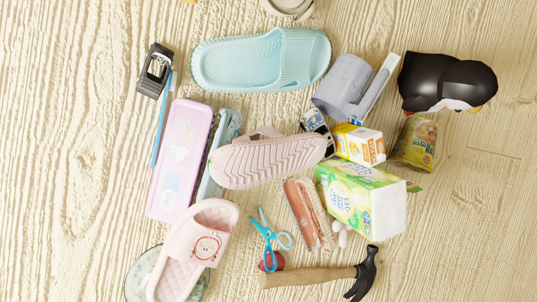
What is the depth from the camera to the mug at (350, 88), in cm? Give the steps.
Opposite edges: (391, 52), (347, 121)
True span parallel to the image plane ≈ 15.3 cm
Apparent span = √((391 − 347)² + (121 − 52)²) = 82 px
Focal length ≈ 380 px
Depth = focal length × true span ÷ apparent span = 380 × 15.3 ÷ 82 = 70.9 cm
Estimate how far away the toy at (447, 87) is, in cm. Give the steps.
Opposite edges: (397, 82), (497, 77)
True span parallel to the image plane ≈ 20.2 cm
Apparent span = √((497 − 397)² + (82 − 77)²) = 100 px
Depth = focal length × true span ÷ apparent span = 380 × 20.2 ÷ 100 = 76.8 cm
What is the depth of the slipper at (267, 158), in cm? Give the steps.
Opposite edges: (210, 175), (322, 135)
True span parallel to the image plane ≈ 21.5 cm
Apparent span = √((322 − 210)² + (175 − 135)²) = 119 px
Depth = focal length × true span ÷ apparent span = 380 × 21.5 ÷ 119 = 68.7 cm
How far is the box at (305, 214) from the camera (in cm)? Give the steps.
Opposite edges: (294, 177), (326, 250)
True span parallel to the image plane ≈ 16.4 cm
Apparent span = √((326 − 294)² + (250 − 177)²) = 80 px
Depth = focal length × true span ÷ apparent span = 380 × 16.4 ÷ 80 = 77.9 cm
